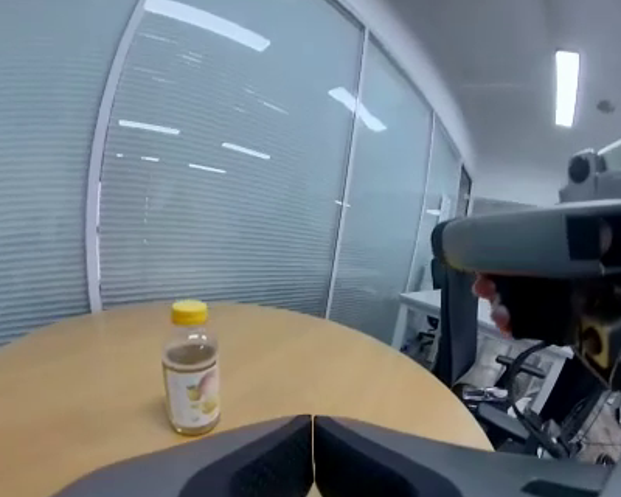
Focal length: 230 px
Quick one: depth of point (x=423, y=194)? Around 201.6 cm.
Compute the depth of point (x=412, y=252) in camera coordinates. About 201.4 cm.
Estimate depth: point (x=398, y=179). Around 167.0 cm.
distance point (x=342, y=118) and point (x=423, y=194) Approximately 117.2 cm.
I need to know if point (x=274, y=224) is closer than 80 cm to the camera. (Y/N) N
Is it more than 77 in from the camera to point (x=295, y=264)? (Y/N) N
